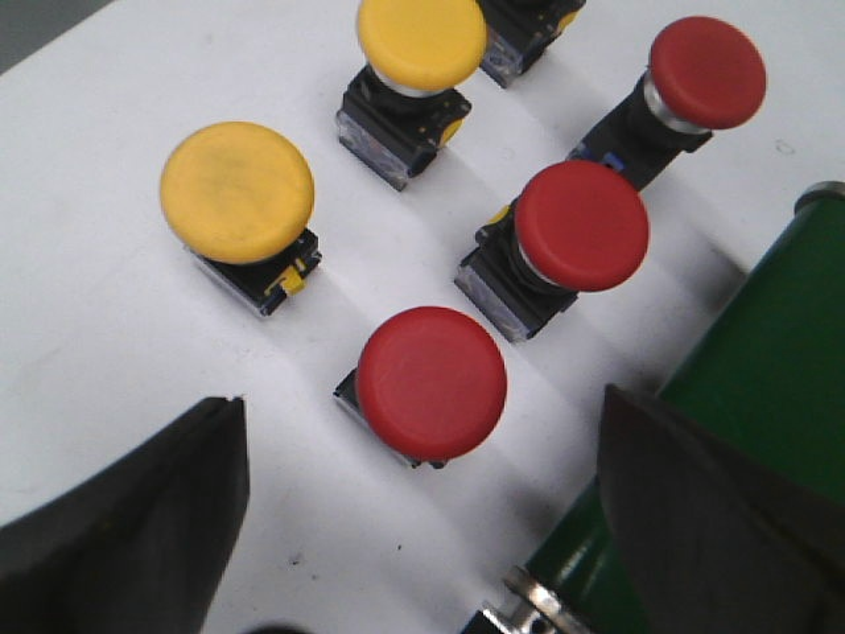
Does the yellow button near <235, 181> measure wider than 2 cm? yes
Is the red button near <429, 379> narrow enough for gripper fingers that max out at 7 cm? yes
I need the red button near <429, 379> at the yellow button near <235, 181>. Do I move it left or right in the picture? left
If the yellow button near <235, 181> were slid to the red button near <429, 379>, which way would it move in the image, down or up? down
